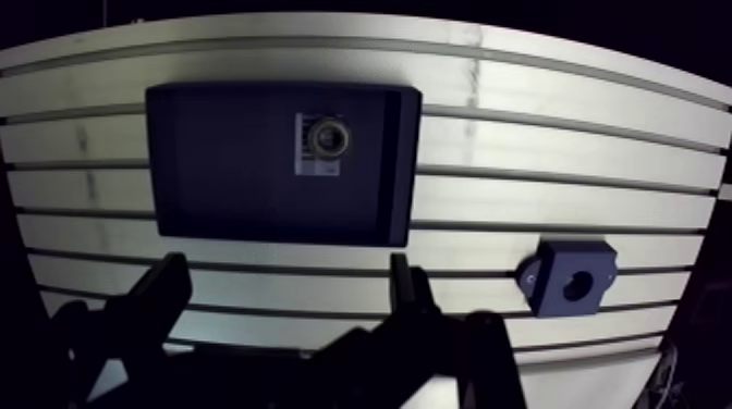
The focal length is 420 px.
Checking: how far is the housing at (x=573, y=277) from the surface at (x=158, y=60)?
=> 17.3 inches
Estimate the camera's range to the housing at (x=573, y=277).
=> 15.2 inches
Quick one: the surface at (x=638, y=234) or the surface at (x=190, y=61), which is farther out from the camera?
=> the surface at (x=638, y=234)
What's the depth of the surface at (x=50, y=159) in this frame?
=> 12.7 inches
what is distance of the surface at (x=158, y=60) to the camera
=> 11.7 inches
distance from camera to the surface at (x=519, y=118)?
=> 13.0 inches
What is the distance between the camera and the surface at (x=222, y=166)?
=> 13.0 inches
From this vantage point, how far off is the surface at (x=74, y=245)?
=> 14.2 inches
